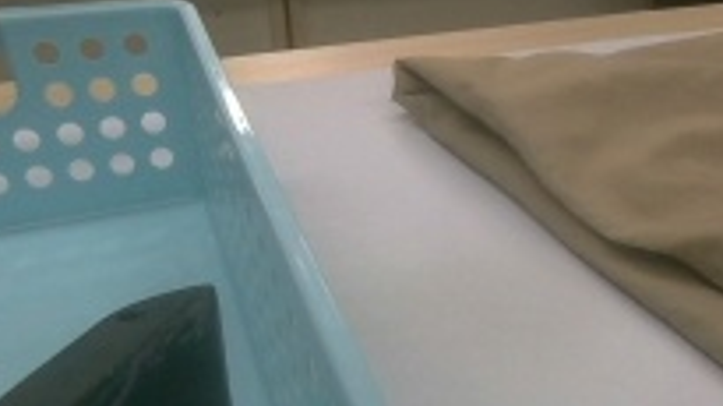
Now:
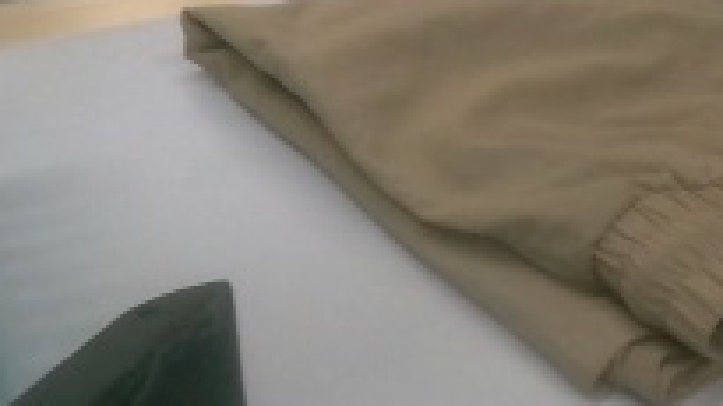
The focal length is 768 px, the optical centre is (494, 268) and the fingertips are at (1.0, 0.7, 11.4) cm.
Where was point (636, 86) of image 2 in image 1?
out of view
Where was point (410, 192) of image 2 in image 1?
[598, 214]
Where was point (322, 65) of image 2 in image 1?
[521, 105]
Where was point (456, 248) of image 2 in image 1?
[638, 267]
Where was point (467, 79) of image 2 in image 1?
[646, 127]
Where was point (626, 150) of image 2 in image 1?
out of view
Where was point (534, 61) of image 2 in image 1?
[706, 117]
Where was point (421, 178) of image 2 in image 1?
[608, 204]
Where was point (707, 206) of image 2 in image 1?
out of view
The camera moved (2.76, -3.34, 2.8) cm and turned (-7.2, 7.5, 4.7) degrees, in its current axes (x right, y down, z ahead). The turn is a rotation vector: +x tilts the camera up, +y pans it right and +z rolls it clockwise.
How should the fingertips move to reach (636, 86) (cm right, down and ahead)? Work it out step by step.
Match in image 1: out of view, so can't triangulate
Depth: about 34.0 cm
Right of the camera = (x - centre x) * depth / focal length = (636 - 494) * 34.0 / 768 = 6.3 cm
Down from the camera = (y - centre y) * depth / focal length = (86 - 268) * 34.0 / 768 = -8.1 cm
Offset = (right, down, depth) - fingertips = (6.3, -8.1, 34.0) - (1.0, 0.7, 11.4) = (5.3, -8.8, 22.6) cm
Would closing now pinch that exact spot? no
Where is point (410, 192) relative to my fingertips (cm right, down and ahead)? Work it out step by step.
Match in image 1: (598, 214)
Lens distortion: small
Without the rotation = (598, 214) rotated by (7.2, -7.5, -4.7) degrees = (489, 112)
Disparity in y = 112 - 192 = -80 px
Pixels from centre = 112 - 268 = -156 px
Depth = (focal length * move down - pixels from centre * move ahead) / disparity = (768 * (-3.34) - (-156) * 2.8) / (-80) = (-2565.12 - (-436.8)) / (-80) = -2128.32 / (-80) = 26.6 cm
Right of the camera = (x - centre x) * depth / focal length = (410 - 494) * 26.6 / 768 = -2.9 cm
Down from the camera = (y - centre y) * depth / focal length = (192 - 268) * 26.6 / 768 = -2.6 cm
Offset = (right, down, depth) - fingertips = (-2.9, -2.6, 26.6) - (1.0, 0.7, 11.4) = (-3.9, -3.3, 15.2) cm
Would closing now pinch that exact spot? no
